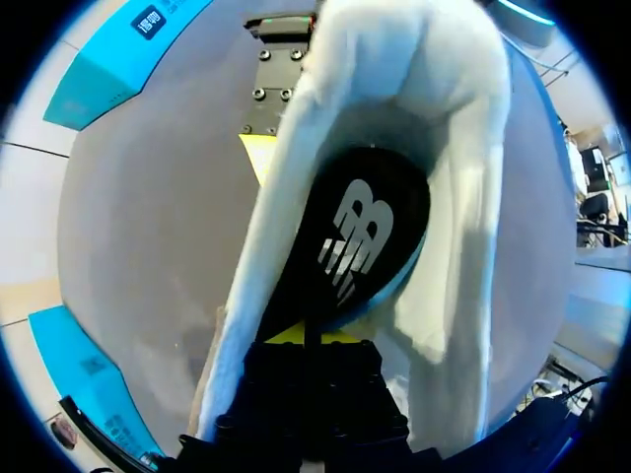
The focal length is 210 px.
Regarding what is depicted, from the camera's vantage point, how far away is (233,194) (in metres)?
0.141

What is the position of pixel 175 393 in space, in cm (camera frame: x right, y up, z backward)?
(-16.3, -18.0, -15.5)

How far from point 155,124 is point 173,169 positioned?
0.078 metres

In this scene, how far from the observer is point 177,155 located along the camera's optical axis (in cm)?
14.6

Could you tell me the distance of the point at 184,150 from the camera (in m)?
0.145

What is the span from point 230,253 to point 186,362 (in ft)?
0.414

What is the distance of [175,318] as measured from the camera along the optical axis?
149mm

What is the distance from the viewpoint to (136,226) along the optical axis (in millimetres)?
152

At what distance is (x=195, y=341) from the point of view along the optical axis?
148 mm

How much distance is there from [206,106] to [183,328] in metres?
0.202

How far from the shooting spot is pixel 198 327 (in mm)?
147

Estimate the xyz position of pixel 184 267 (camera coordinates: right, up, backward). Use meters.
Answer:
(-0.105, -0.021, -0.147)

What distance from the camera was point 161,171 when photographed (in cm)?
14.8

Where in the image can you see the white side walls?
(267, 227)

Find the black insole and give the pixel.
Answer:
[360,237]
